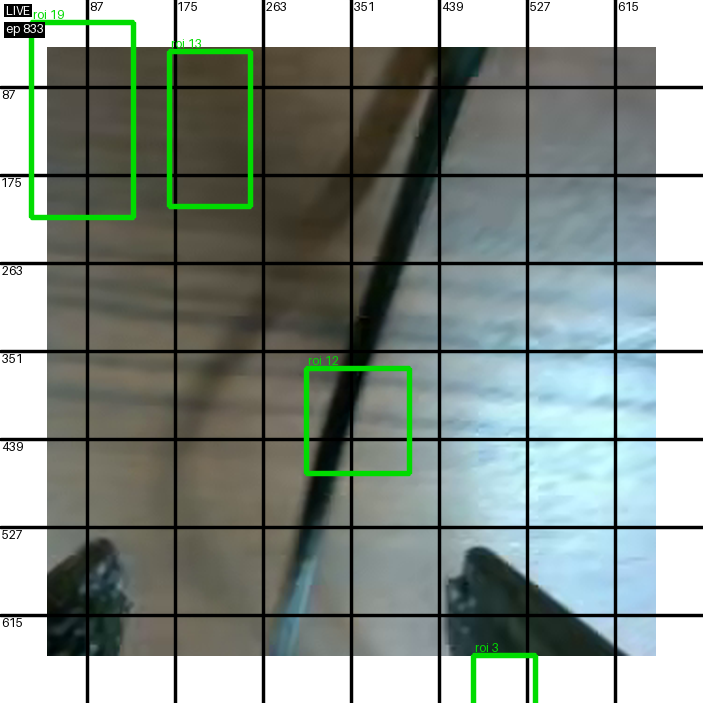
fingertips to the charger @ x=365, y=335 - 41mm.
